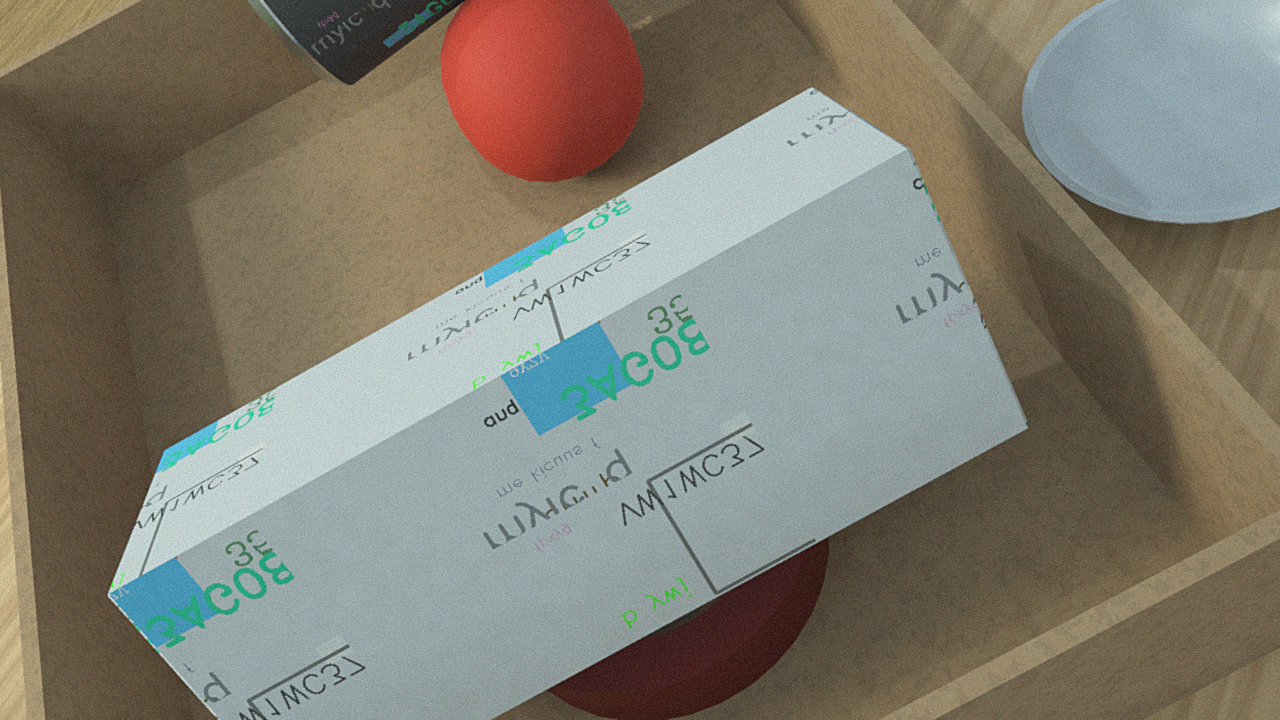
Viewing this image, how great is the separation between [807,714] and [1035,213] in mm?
147

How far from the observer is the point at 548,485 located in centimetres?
28.5

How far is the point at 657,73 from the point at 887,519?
0.215m

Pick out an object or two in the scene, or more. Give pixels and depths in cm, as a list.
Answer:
- bowl (1163, 108): 41.0 cm

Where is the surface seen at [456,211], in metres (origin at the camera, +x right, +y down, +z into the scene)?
(-0.071, -0.057, 0.487)

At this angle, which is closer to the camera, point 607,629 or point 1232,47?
point 607,629

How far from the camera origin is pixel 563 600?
0.976 ft

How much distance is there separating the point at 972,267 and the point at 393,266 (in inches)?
8.47

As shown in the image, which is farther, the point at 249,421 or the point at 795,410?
the point at 249,421

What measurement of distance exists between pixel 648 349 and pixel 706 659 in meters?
0.100

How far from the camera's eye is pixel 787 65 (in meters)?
0.475

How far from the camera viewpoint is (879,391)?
290 mm

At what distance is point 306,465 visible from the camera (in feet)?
0.930

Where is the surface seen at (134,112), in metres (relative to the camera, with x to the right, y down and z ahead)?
(-0.215, -0.105, 0.537)

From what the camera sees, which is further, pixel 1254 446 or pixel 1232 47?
pixel 1232 47

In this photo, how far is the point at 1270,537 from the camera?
0.258 metres

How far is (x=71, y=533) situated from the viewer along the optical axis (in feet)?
1.270

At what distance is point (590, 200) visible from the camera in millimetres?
468
